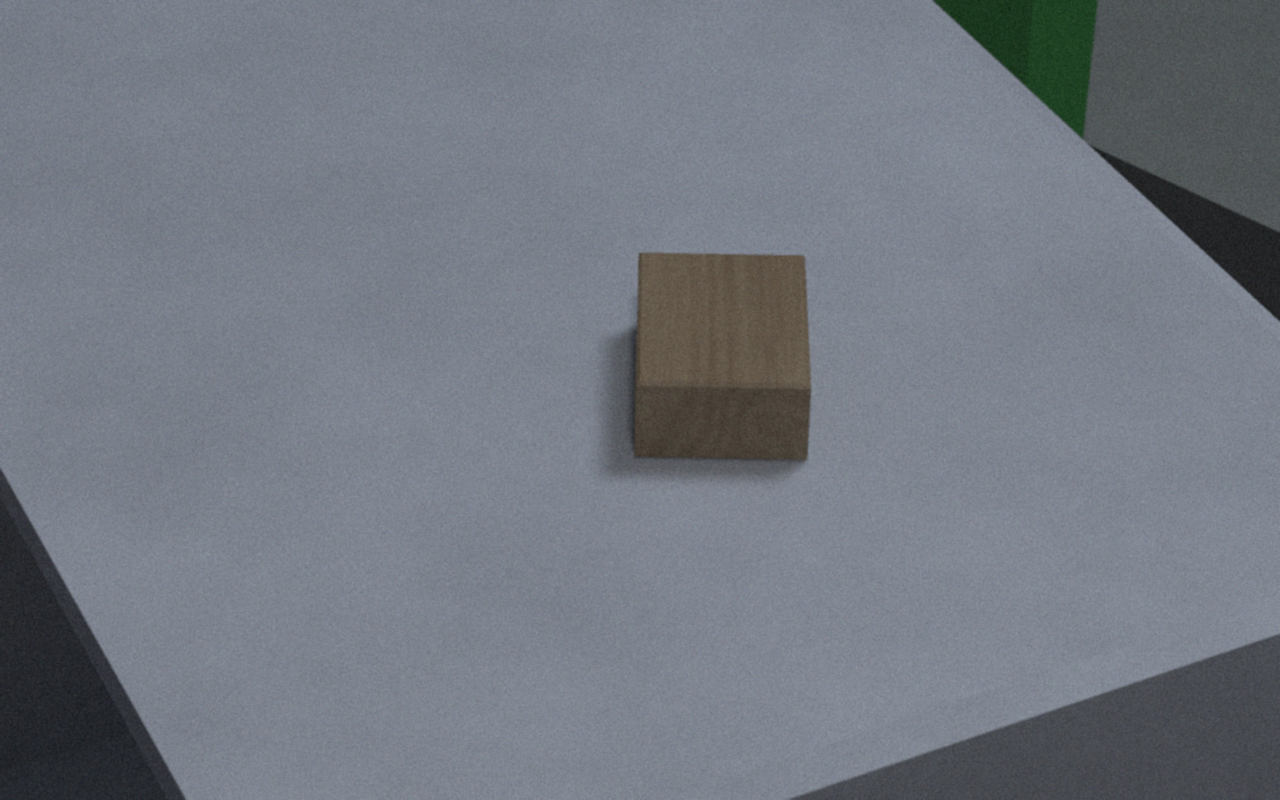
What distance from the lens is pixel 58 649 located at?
94.3 centimetres

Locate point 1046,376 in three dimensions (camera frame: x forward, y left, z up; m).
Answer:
(0.709, -0.082, 0.005)

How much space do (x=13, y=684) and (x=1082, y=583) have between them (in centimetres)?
38.2

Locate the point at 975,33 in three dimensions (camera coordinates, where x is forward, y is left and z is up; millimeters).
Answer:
(2089, -200, 218)

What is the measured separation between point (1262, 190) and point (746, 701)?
6.521 ft

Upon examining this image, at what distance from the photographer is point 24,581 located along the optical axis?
92.5 cm

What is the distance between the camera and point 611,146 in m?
0.775

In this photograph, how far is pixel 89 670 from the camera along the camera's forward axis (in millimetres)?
952

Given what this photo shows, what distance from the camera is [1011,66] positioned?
81.94 inches

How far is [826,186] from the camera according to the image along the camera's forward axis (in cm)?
76.3

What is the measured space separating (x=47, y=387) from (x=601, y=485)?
4.52 inches

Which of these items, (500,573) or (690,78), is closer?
(500,573)

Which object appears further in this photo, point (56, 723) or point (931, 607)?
point (56, 723)

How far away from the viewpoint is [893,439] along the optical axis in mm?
691

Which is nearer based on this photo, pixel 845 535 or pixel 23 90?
pixel 845 535

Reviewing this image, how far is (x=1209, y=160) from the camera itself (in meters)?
2.589

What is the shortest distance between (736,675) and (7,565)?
0.338m

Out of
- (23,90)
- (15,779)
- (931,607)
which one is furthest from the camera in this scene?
(15,779)

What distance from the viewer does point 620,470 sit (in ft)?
2.239

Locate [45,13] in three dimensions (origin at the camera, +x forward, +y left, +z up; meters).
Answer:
(0.817, 0.138, 0.090)

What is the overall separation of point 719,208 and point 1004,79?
0.085 m

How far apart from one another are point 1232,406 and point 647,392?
0.393ft

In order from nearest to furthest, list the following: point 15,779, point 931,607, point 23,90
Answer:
point 931,607
point 23,90
point 15,779
